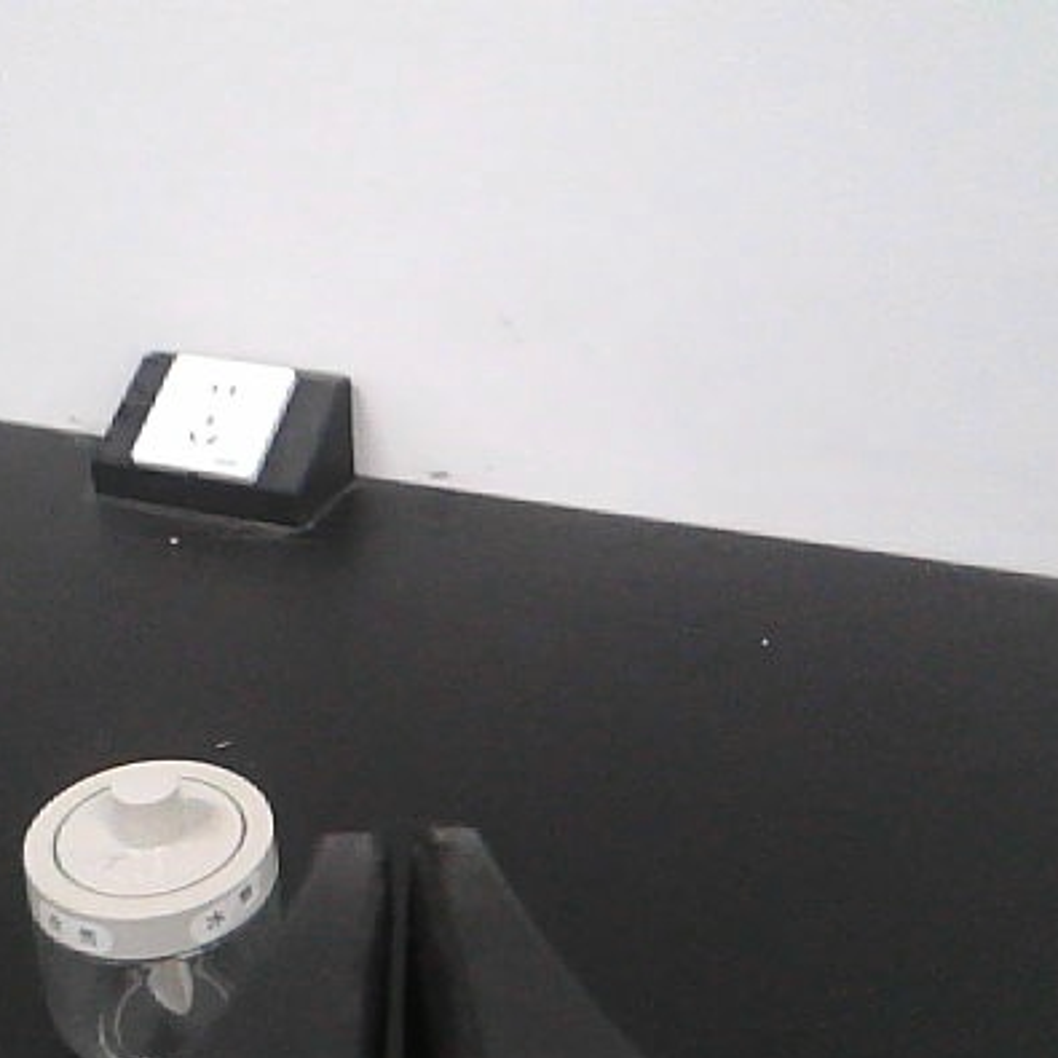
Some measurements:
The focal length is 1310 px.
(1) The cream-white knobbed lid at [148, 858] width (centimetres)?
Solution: 7.7 centimetres
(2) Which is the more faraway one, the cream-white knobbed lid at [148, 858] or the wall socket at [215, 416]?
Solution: The wall socket
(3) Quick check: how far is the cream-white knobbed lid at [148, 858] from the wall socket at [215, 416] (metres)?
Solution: 0.464 metres
